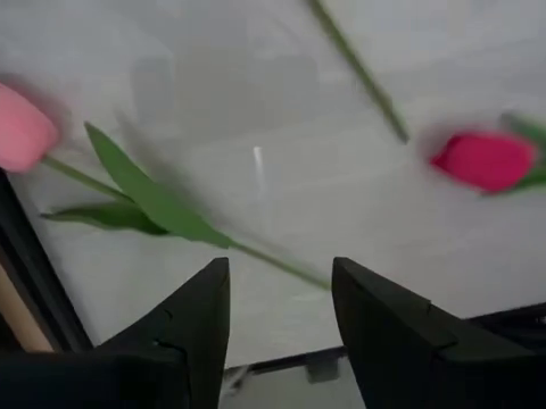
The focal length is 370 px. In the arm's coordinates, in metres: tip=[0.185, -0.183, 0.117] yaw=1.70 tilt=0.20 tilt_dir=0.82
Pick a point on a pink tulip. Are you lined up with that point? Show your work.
Pink tulip: pixel (0, 125)
Where the gripper would land: (240, 141)
Offset right in the picture ≈ -0.116 m
Offset up in the picture ≈ 0.020 m
Picture right, in the arm's axes = (cos(yaw), sin(yaw)) = (cos(1.70), sin(1.70)) = (-0.129, 0.992)
Picture up, in the arm's axes = (-sin(yaw), cos(yaw)) = (-0.992, -0.129)
Move = offset right · picture right + offset up · picture up = -0.116 · (-0.129, 0.992) + 0.020 · (-0.992, -0.129) = (-0.005, -0.118) m
Target = tip + move = (0.185, -0.183) + (-0.005, -0.118) = (0.180, -0.301) m
Length of the move = √((-0.005)² + (-0.118)²) = 0.118 m
Lined up (within 0.02 m)? 0.118 ≥ 0.02, so no
